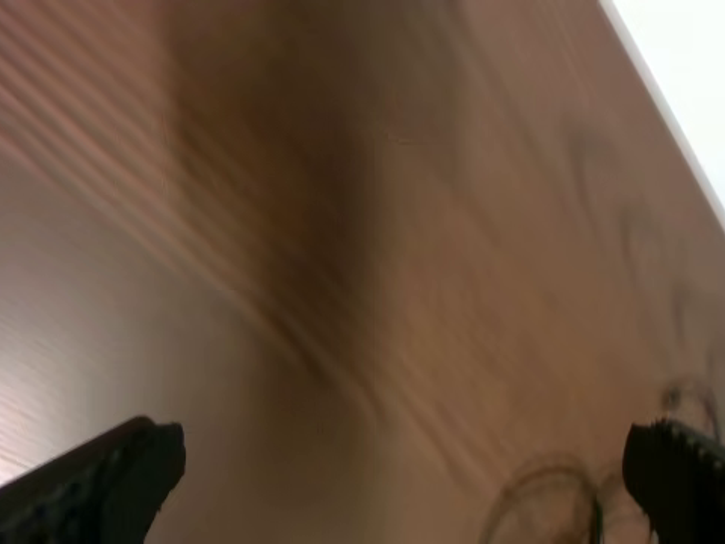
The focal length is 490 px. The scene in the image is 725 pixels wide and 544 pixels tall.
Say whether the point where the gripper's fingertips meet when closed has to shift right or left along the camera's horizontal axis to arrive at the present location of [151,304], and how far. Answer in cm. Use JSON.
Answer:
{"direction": "left", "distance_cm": 11.0}

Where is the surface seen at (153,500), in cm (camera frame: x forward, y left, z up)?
(9.6, 3.9, -4.3)

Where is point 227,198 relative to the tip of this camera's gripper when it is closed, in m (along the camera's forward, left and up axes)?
(0.166, 0.077, 0.072)

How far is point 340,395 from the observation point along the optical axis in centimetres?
29.8

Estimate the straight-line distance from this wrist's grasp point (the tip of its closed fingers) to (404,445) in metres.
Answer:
0.241

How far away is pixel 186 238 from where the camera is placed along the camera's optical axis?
0.834ft

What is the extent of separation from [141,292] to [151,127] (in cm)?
7.9

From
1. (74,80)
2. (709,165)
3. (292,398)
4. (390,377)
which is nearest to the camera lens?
(74,80)

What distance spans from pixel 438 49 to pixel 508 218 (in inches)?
4.80

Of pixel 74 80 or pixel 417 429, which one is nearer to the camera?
pixel 74 80

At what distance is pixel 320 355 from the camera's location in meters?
0.291

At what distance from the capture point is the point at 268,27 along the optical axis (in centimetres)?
26.2

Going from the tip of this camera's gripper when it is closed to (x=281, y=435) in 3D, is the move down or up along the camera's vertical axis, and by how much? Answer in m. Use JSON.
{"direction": "down", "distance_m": 0.060}

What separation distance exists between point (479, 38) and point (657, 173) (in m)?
0.216

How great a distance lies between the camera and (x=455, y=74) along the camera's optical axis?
31.2cm

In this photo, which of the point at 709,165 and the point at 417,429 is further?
the point at 709,165

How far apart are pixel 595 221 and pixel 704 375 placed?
0.780 feet

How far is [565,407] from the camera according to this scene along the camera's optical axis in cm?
38.5

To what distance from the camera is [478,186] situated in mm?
328

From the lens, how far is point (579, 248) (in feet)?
1.232

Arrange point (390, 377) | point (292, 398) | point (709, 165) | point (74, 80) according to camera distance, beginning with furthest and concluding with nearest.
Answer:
point (709, 165)
point (390, 377)
point (292, 398)
point (74, 80)

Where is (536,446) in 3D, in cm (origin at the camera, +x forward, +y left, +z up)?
(37.5, -13.8, -13.8)

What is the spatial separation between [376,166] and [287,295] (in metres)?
0.092

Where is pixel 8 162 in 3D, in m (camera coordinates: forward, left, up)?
(0.222, 0.150, 0.047)

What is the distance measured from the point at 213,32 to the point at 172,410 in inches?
7.54

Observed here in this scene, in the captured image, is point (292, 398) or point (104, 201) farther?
point (292, 398)

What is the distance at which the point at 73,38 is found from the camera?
0.227 m
